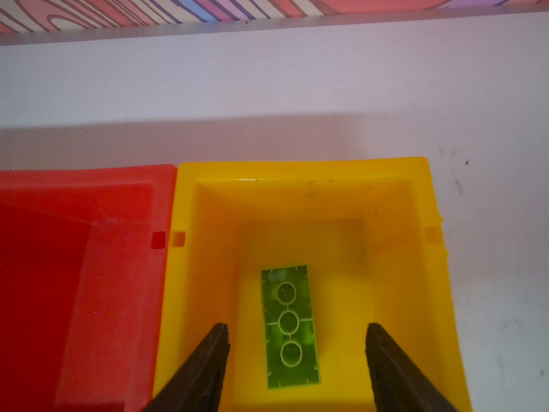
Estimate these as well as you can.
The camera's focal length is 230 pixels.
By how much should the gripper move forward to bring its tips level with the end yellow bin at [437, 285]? around 0.4 in
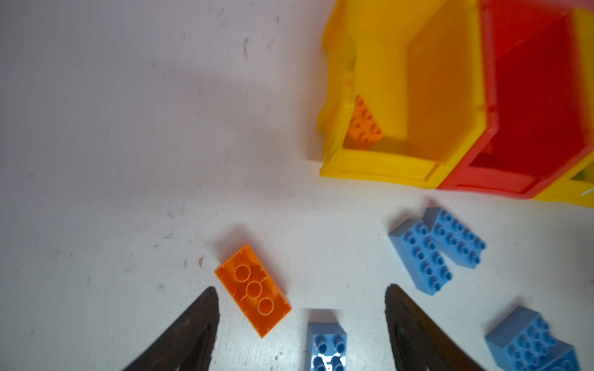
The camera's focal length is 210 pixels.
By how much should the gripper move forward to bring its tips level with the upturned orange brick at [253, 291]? around 2.1 in
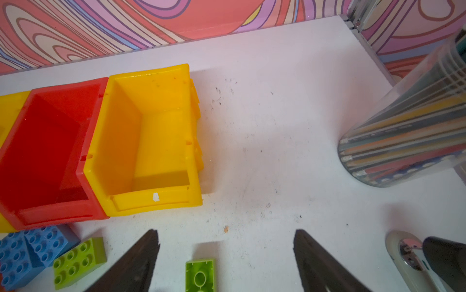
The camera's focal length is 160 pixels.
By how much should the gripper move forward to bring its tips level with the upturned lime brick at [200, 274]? around 1.7 in
